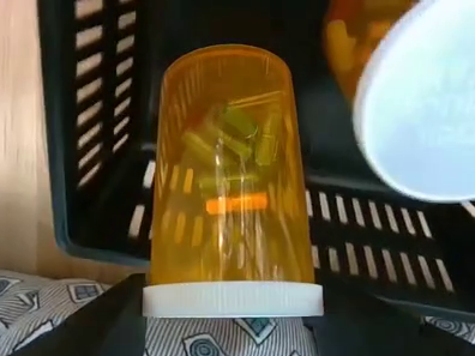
To get the small black slatted basket at (x=469, y=261) out of the picture by the shortest sideways route, do I slide it left or right?
Right.
To centre the small black slatted basket at (x=469, y=261) in the next shot, should the wrist yaw right or left?
Right.
